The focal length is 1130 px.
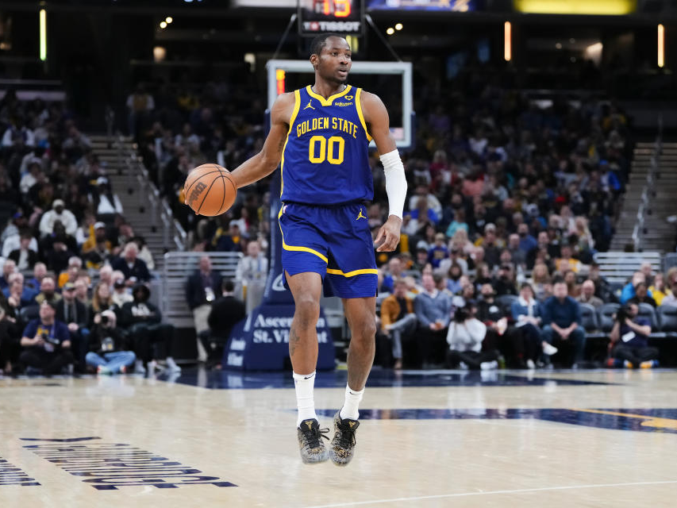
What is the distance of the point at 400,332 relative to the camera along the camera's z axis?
15371mm

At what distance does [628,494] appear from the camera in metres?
4.66

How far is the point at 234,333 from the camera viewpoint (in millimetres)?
14502

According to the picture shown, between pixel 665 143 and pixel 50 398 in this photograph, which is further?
pixel 665 143

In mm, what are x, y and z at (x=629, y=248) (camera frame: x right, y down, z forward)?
(5190, -106, 20118)

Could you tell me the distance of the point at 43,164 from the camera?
1973 cm

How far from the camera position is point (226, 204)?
611 cm

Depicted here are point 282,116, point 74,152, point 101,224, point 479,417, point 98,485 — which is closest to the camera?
point 98,485

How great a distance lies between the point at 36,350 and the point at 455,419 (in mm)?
7496

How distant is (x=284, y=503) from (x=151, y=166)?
1786cm

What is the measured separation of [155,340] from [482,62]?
1781 cm

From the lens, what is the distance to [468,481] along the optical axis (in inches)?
197

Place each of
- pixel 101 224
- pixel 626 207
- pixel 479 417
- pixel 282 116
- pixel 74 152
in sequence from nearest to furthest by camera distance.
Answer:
pixel 282 116
pixel 479 417
pixel 101 224
pixel 74 152
pixel 626 207

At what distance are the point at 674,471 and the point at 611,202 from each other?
1784 cm

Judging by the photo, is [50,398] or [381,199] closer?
[50,398]

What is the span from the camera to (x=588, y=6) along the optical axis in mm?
23821

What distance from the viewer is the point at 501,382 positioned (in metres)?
12.0

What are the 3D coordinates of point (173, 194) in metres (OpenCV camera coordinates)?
(-3.02, -1.08, 20.63)

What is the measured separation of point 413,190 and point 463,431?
578 inches

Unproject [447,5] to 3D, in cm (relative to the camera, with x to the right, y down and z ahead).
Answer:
(221, -505, 2289)

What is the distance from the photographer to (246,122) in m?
23.6

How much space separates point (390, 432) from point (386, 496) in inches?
93.8

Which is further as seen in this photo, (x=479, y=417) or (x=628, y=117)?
(x=628, y=117)
